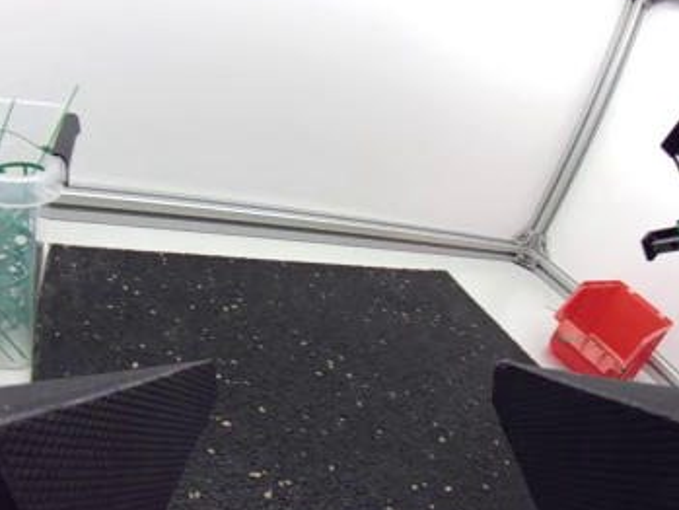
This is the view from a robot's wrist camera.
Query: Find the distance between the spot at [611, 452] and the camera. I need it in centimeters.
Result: 5.9 cm.
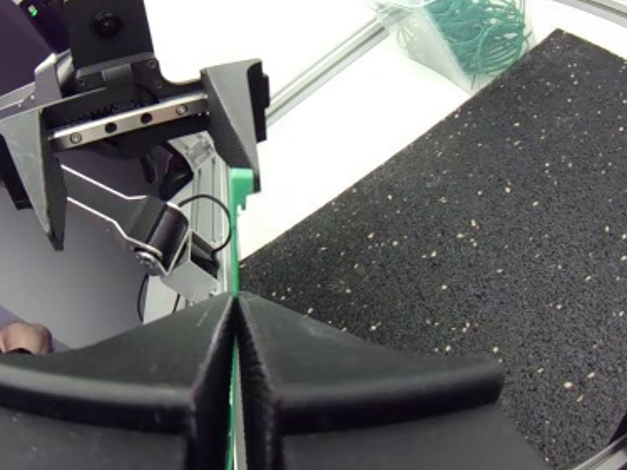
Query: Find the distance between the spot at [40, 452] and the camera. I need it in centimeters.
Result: 2.8 cm.
